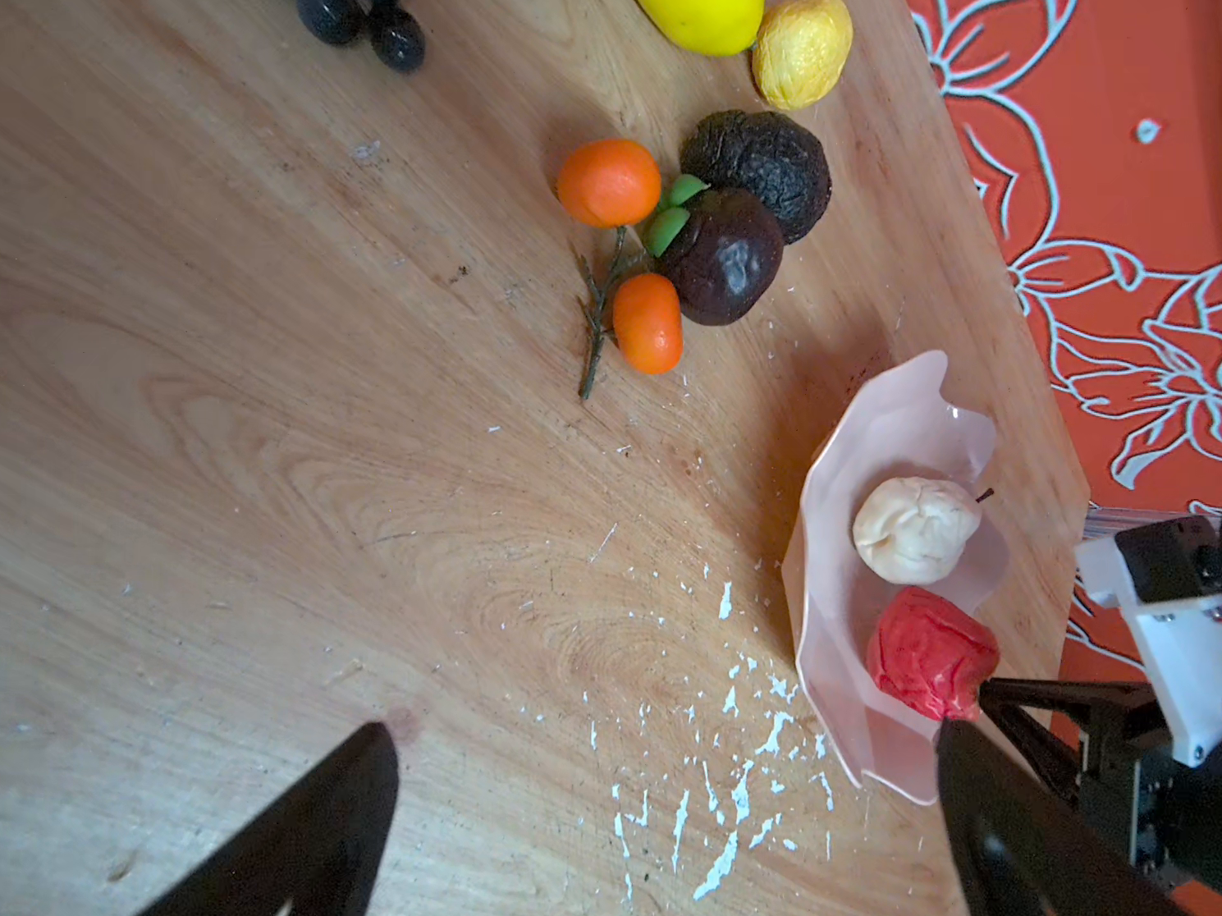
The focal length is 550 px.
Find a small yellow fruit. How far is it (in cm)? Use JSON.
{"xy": [801, 49], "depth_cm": 30.1}
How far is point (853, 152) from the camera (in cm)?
41.0
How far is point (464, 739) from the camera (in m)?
0.222
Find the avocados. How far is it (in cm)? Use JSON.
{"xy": [758, 171], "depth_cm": 27.1}
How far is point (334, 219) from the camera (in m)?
0.193
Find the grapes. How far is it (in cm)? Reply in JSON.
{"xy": [340, 8], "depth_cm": 18.0}
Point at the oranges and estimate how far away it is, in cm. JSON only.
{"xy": [608, 183], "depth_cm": 22.3}
